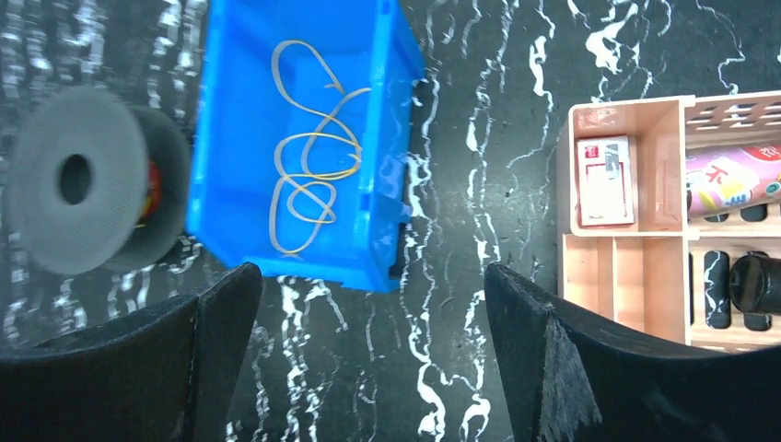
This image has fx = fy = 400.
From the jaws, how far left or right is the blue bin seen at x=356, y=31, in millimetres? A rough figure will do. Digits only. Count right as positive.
-19

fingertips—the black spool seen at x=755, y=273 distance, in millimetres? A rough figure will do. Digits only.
279

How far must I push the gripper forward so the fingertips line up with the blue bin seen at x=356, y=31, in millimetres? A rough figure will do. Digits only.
277

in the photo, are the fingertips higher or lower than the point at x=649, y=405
higher

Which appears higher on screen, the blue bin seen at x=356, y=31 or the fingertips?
the blue bin seen at x=356, y=31

